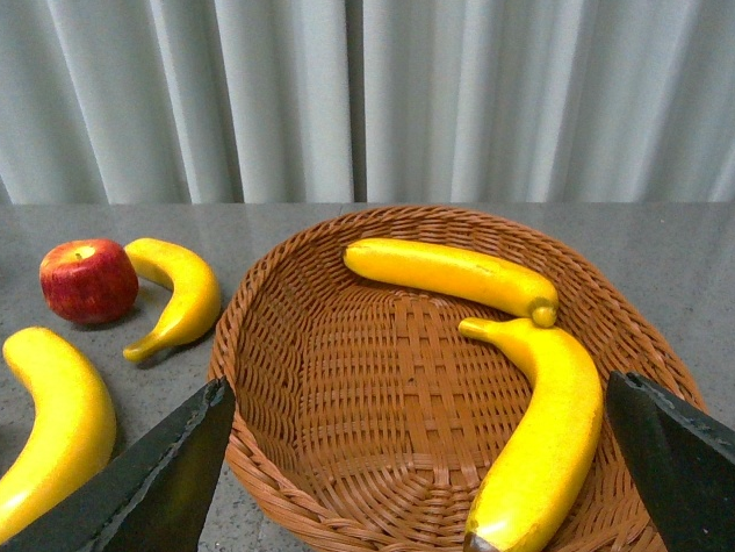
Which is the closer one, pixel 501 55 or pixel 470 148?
pixel 501 55

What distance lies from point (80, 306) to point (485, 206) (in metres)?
0.490

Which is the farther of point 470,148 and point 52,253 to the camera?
point 470,148

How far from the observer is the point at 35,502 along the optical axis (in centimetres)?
20.4

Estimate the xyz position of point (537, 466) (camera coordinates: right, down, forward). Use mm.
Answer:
(76, 85, 204)

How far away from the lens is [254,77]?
0.583 metres

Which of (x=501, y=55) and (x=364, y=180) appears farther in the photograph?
(x=364, y=180)

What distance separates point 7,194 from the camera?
0.670 m

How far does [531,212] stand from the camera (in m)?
0.610

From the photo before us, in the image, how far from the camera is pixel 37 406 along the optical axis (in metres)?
0.261

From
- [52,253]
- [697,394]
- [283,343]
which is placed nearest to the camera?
[697,394]

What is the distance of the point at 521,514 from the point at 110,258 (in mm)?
353

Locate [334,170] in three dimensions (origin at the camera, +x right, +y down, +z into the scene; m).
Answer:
(-0.044, -0.144, 0.632)

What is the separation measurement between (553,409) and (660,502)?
159mm

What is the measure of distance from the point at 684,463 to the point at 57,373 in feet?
1.045

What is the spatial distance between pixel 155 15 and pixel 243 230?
0.270m

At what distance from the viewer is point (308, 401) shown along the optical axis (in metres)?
0.294

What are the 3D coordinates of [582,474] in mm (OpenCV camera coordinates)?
(99, 91, 209)

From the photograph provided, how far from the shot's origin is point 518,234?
1.277 ft

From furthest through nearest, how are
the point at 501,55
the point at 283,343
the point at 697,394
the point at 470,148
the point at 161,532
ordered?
1. the point at 470,148
2. the point at 501,55
3. the point at 283,343
4. the point at 697,394
5. the point at 161,532

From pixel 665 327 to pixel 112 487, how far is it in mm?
424

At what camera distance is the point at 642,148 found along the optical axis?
1.985 ft

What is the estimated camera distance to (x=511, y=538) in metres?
0.177
